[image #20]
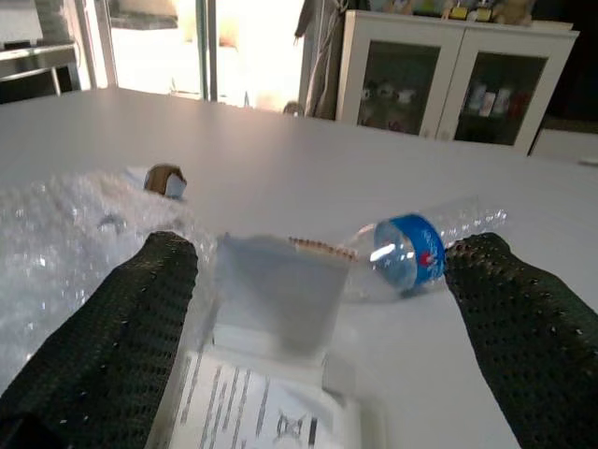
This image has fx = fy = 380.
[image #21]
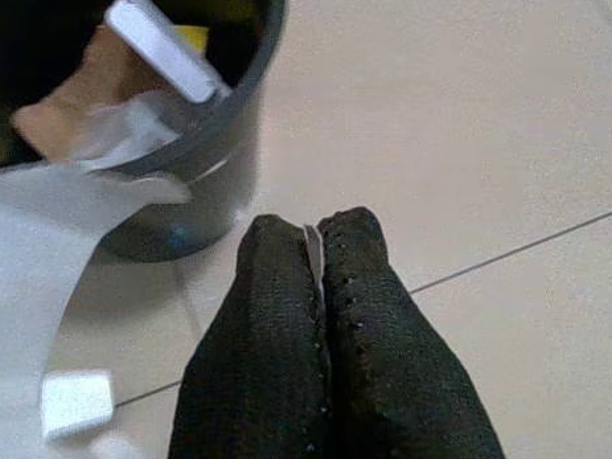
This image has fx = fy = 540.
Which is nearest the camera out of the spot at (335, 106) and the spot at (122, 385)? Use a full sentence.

Between the spot at (335, 106) and the spot at (122, 385), the one that comes first in depth is the spot at (122, 385).

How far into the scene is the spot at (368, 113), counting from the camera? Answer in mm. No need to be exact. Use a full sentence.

The spot at (368, 113) appears at a camera distance of 575 millimeters.

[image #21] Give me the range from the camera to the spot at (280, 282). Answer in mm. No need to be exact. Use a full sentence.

The camera is separated from the spot at (280, 282) by 69 millimeters.

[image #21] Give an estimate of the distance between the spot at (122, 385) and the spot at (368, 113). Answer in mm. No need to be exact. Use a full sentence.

The distance separating the spot at (122, 385) and the spot at (368, 113) is roughly 369 millimeters.

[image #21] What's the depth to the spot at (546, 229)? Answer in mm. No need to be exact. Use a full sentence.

The spot at (546, 229) is at a depth of 554 millimeters.

